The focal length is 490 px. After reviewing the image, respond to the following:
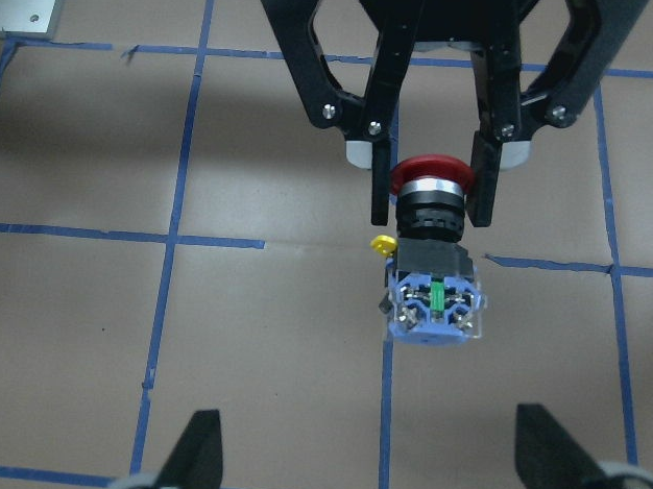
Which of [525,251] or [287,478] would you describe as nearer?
[287,478]

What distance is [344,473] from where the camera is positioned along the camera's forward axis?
1.531 feet

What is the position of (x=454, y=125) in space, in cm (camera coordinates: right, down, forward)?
(14.9, -13.9, 56.5)

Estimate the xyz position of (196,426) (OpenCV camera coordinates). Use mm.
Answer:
(-36, 50, 133)

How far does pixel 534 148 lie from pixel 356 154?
0.427m

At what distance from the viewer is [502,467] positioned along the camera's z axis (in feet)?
1.528

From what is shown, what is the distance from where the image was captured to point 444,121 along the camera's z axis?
1.858 ft

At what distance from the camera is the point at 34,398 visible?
1.604 feet

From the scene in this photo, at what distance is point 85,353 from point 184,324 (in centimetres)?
10.4

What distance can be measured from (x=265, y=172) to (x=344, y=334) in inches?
7.96

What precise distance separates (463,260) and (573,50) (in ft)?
0.300

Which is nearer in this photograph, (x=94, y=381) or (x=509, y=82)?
(x=509, y=82)

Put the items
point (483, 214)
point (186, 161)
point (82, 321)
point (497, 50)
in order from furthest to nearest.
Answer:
point (186, 161)
point (82, 321)
point (483, 214)
point (497, 50)

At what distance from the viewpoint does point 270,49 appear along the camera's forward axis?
596 millimetres

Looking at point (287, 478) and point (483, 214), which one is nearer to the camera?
point (483, 214)

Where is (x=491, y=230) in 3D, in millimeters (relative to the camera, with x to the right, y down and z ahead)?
(181, -15, 530)

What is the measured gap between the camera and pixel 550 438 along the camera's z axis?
0.405ft

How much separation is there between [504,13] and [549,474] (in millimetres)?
145

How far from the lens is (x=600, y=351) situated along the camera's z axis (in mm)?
494

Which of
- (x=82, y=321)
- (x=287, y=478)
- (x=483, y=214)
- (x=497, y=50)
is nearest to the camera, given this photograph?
(x=497, y=50)

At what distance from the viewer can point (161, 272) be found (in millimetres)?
523

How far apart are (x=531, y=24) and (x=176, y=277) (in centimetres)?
52.5

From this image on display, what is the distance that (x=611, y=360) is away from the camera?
49.1 centimetres
